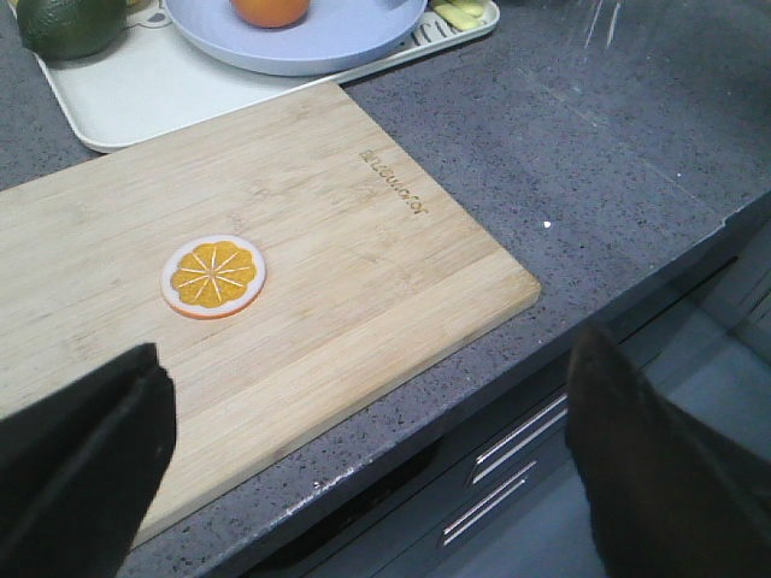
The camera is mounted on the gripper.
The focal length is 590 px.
grip width for the orange at (212, 277): 2.2 in.
estimated 3D distance, the orange at (212, 277) to the tray at (153, 84): 8.6 in.
Euclidean the cutting board at (387, 277)–the plate at (341, 35): 11.0 in.
